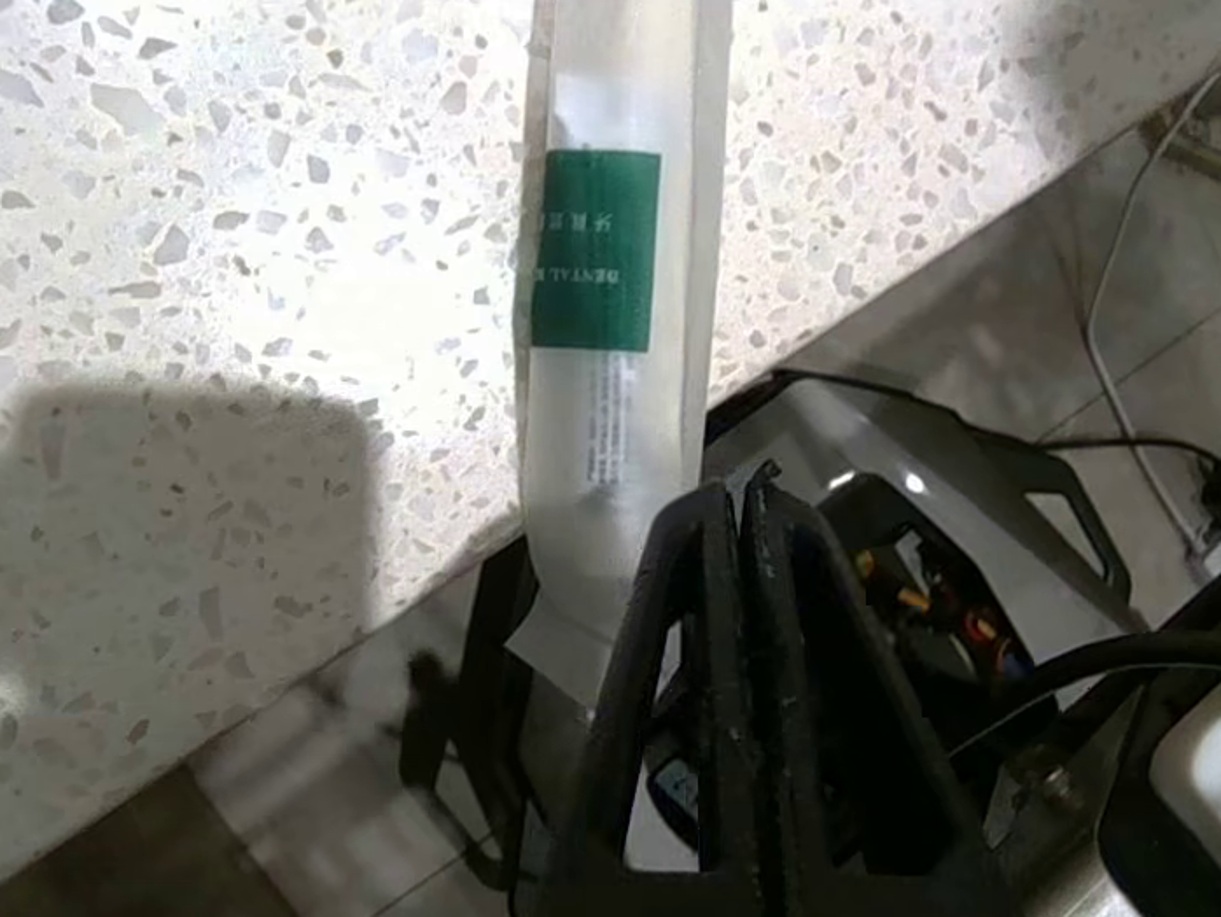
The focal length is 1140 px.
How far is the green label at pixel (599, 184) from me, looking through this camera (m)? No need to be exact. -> 0.16 metres
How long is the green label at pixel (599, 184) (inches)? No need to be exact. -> 1 inch
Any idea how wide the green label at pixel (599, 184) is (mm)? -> 17 millimetres
